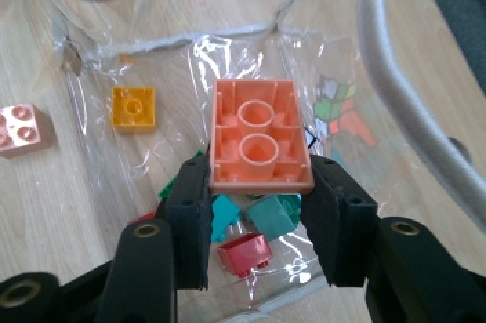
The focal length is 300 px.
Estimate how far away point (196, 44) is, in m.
0.277
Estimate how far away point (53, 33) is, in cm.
25.3
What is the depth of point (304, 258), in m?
0.260
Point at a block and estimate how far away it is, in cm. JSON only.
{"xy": [17, 123], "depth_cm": 21.3}
